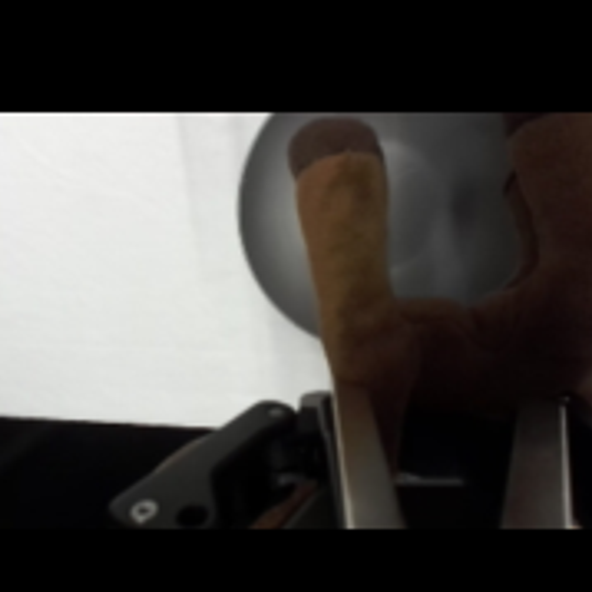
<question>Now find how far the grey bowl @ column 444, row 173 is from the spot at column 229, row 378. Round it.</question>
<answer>roughly 0.24 metres</answer>
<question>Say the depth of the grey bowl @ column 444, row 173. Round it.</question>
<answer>Maybe 0.28 metres.</answer>
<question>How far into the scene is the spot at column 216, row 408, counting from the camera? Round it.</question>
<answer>Estimated at 0.38 metres.</answer>
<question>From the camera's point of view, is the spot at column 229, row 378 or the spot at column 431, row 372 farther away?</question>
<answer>The spot at column 229, row 378.</answer>
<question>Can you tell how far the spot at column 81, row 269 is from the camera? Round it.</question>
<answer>It's about 0.36 metres away.</answer>
